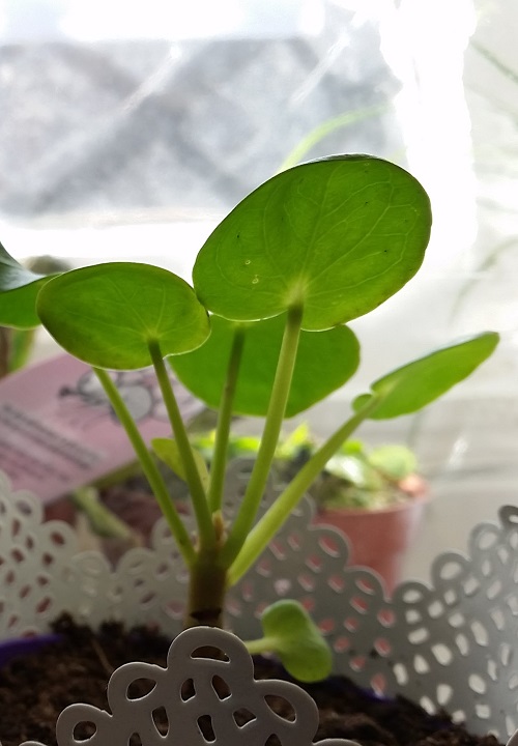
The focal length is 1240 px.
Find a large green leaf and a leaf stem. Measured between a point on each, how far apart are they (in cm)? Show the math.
Large green leaf: pixel (317, 242), depth ≈ 23.3 cm
Leaf stem: pixel (266, 438), depth ≈ 25.0 cm
Offset in the image plane ≈ 3.9 cm
Depth offset = 25.0 − 23.3 = 1.7 cm
Straight-line distance = √(offset in the image plane² + depth offset²) = √(3.9² + 1.7²) = 4.3 cm
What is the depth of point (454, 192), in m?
0.36
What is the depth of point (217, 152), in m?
0.37
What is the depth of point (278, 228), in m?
0.23
